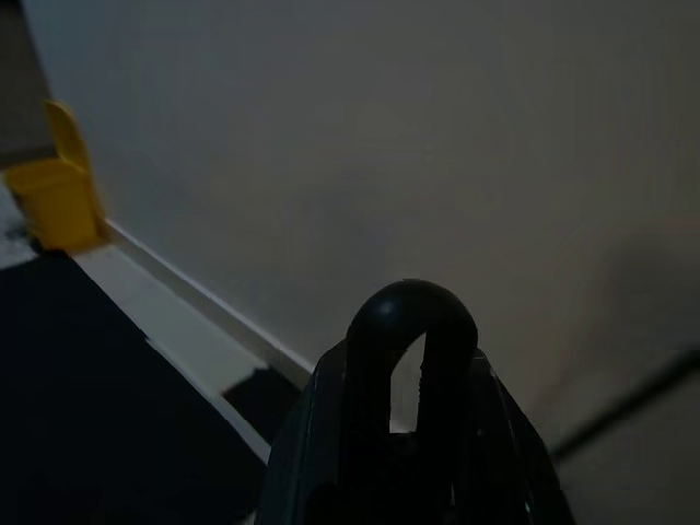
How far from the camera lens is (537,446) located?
2.77 inches

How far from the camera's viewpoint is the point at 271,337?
3.292ft

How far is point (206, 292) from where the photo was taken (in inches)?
45.35

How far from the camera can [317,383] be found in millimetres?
78

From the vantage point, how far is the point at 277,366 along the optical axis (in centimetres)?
102.1

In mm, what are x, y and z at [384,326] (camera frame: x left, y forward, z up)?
(-5, 75, -11)

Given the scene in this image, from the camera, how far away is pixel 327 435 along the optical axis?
6.9 cm

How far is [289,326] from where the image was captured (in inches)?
36.85

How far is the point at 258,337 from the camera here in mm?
1036

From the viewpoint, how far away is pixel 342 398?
0.244ft
